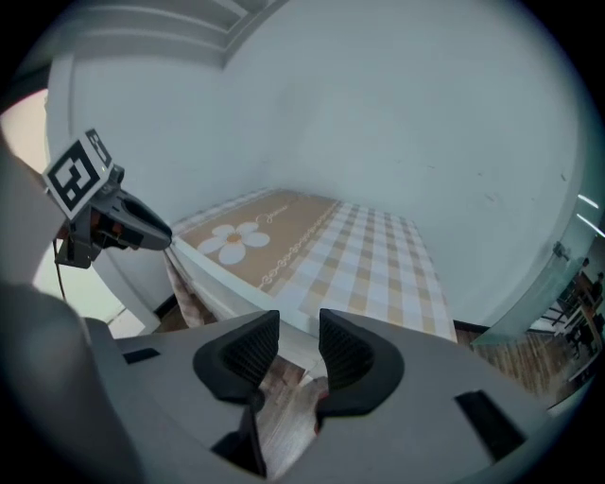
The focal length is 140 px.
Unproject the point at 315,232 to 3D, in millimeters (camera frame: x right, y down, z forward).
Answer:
(39, -19, 399)

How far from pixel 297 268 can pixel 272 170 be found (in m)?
0.710

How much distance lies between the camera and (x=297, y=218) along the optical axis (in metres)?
0.461

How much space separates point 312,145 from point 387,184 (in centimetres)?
41.0

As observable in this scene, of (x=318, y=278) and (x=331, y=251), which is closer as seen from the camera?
(x=318, y=278)

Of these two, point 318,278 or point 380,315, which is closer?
point 380,315

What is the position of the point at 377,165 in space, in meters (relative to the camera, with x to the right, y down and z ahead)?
(0.347, -0.332, 0.565)

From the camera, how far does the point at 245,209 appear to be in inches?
19.60

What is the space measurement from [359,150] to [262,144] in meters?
0.549

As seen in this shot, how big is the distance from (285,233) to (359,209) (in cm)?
37.9

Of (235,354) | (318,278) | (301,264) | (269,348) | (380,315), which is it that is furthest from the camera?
(301,264)

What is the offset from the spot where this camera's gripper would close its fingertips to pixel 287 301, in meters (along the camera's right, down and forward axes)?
(-0.014, 0.046, 0.109)

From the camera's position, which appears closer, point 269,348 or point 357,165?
point 269,348

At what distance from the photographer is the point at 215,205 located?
1.703 ft

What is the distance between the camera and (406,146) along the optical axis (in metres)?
0.475

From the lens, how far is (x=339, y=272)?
27.5 cm

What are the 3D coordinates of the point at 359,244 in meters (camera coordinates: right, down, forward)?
(0.155, 0.015, 0.364)

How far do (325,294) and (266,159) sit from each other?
825 millimetres

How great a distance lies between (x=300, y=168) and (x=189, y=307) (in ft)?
2.808

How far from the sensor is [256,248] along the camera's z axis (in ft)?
1.051

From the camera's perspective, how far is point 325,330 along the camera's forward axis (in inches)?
3.65

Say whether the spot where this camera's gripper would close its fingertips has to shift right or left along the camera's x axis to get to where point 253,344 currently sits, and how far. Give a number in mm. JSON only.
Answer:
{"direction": "left", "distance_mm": 22}

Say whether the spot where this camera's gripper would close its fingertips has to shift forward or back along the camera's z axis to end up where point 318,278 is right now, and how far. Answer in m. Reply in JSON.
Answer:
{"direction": "forward", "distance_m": 0.153}

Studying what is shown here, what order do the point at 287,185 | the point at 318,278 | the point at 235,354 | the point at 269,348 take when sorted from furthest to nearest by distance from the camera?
the point at 287,185 → the point at 318,278 → the point at 269,348 → the point at 235,354

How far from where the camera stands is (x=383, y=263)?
11.98 inches

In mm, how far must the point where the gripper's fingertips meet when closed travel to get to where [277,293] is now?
129

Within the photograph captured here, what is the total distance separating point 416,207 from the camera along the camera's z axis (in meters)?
0.564
